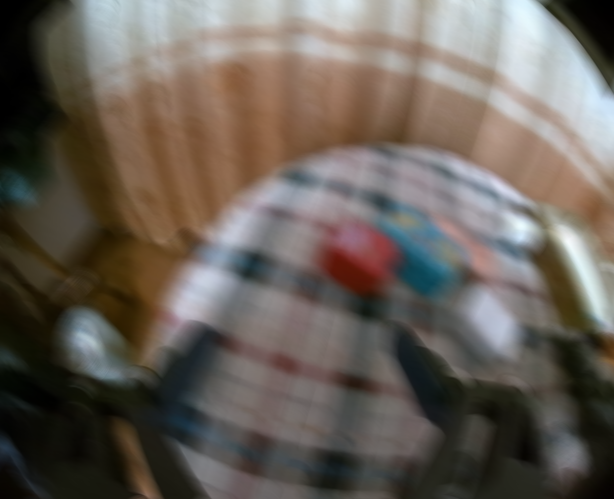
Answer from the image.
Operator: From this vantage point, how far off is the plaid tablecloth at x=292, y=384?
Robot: 11.4 cm or so.
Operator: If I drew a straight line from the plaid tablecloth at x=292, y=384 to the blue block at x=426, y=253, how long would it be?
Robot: Straight line: 11.6 cm.
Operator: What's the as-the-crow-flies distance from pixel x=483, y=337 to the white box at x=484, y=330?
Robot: Looks like 0.5 cm.
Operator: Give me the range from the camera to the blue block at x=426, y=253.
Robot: I'd say 13.9 cm.
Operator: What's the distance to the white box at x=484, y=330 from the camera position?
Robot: It's about 11.5 cm away.
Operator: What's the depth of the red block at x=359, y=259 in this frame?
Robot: 13.4 cm from the camera.
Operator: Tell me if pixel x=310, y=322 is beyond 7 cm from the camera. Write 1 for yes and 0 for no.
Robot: 1
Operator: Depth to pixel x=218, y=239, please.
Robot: Pixel x=218, y=239 sits about 16.6 cm away.
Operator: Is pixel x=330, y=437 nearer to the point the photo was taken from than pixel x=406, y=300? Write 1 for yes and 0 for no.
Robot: 1
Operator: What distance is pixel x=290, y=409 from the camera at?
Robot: Looks like 10.5 cm.
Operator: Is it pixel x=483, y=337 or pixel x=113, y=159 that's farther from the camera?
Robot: I think pixel x=113, y=159.
